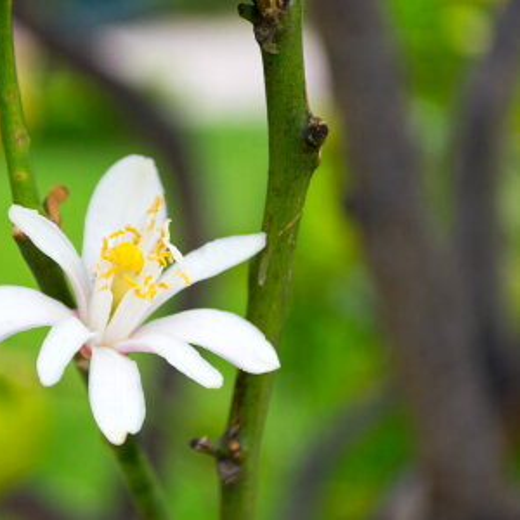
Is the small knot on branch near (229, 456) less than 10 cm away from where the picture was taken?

no

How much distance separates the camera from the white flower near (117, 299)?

26.8 cm

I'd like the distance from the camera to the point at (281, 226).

24.5 cm

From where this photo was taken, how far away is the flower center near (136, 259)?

26.2 cm

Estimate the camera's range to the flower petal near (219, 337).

24.5 cm

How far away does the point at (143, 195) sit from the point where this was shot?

26.6 cm

